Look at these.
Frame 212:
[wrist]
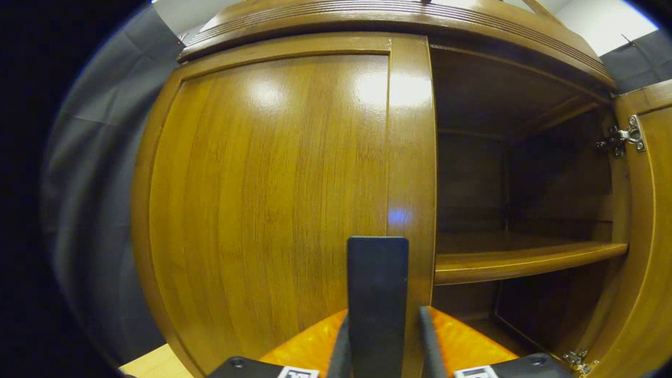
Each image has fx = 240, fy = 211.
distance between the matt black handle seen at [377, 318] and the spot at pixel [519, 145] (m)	0.487
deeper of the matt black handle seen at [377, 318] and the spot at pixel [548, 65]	spot at pixel [548, 65]
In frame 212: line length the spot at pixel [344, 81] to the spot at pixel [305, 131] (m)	0.055
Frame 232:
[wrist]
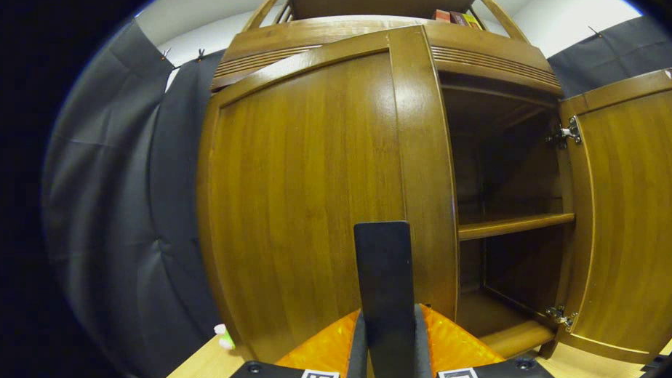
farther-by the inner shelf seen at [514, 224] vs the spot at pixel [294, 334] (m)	0.037
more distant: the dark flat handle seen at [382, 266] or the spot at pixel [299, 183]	spot at pixel [299, 183]
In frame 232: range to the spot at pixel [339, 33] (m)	0.278
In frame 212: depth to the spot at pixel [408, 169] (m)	0.149
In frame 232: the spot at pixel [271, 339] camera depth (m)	0.206
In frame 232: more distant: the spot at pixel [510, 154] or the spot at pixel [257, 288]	spot at pixel [510, 154]
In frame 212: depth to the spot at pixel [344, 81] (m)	0.165
